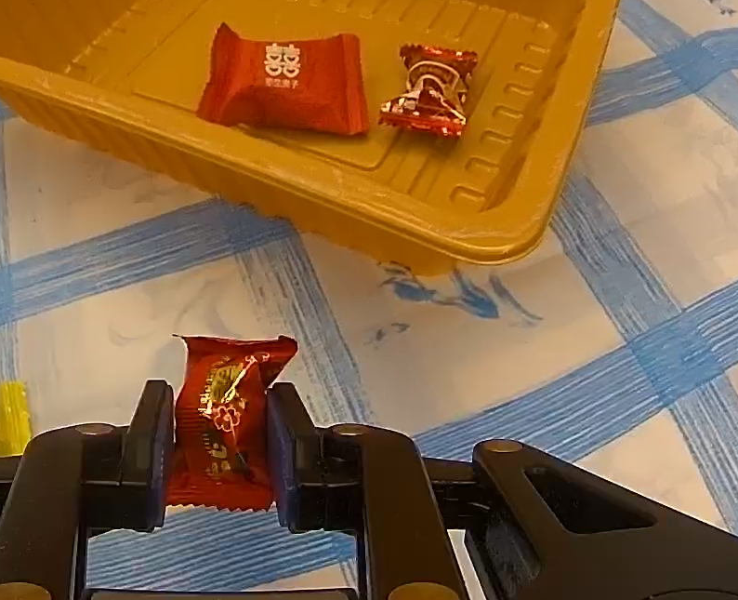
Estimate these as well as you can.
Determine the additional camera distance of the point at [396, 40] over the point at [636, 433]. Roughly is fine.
103 millimetres

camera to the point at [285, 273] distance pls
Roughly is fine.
246 millimetres

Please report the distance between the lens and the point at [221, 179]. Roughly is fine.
242 millimetres

